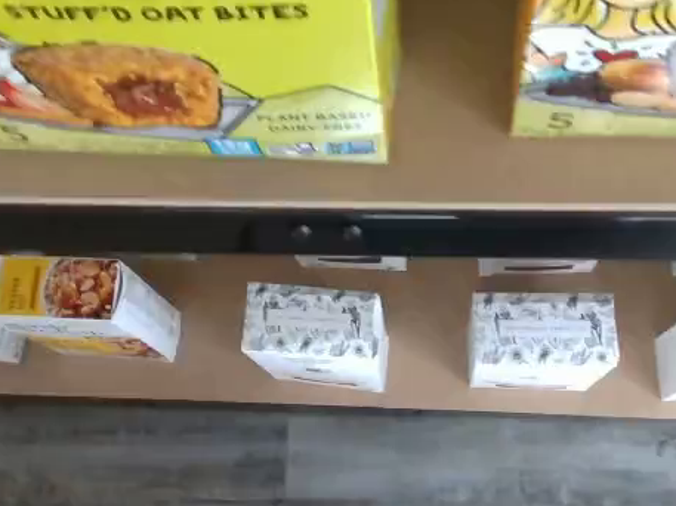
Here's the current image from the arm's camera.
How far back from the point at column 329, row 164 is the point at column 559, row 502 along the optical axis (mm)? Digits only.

638

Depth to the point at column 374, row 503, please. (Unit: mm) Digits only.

1000

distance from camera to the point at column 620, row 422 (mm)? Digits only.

994

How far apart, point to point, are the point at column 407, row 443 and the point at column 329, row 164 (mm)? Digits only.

727

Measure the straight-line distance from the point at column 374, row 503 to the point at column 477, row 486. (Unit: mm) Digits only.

117

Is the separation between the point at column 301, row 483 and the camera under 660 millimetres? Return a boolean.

false

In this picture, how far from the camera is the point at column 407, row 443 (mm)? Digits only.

1016

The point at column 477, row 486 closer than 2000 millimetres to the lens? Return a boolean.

true

